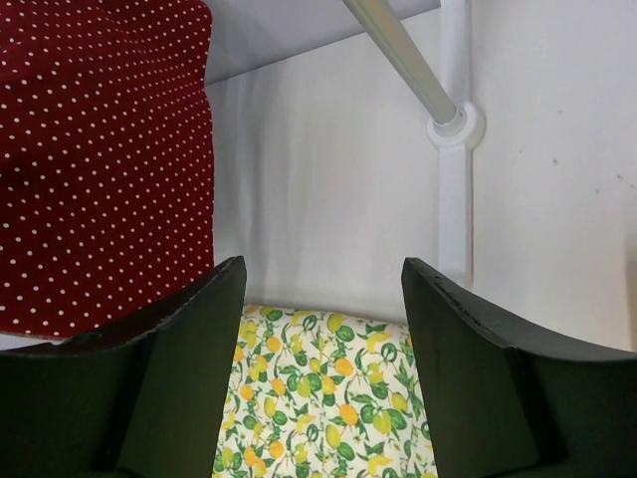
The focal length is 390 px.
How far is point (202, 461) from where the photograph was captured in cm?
10.7

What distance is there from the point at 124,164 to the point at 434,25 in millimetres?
395

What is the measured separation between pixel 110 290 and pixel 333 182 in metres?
0.289

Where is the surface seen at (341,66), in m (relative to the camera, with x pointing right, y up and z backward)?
(0.026, 0.246, -0.544)

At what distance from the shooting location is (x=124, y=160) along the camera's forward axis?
1.198 ft

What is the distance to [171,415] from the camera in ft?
0.282

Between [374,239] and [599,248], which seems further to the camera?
[374,239]

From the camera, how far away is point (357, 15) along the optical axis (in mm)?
265

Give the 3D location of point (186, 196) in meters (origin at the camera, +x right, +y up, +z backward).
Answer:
(-0.147, 0.048, -0.418)

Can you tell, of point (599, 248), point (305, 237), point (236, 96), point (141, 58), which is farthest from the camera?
point (236, 96)

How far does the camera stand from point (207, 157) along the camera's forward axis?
44.7 cm

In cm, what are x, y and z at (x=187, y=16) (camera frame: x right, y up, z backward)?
(-16.2, 26.8, -45.9)

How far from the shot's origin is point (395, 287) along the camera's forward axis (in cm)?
43.6

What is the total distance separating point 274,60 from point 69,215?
0.427 meters

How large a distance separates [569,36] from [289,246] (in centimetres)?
39.2

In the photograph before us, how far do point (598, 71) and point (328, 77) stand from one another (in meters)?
0.324

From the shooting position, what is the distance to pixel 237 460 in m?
0.501

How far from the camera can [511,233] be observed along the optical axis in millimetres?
383

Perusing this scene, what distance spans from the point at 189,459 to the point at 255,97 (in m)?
0.612

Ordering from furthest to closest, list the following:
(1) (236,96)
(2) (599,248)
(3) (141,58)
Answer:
1. (1) (236,96)
2. (3) (141,58)
3. (2) (599,248)

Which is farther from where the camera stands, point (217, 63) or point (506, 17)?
point (217, 63)

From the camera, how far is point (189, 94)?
1.474ft

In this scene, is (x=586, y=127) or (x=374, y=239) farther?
(x=374, y=239)
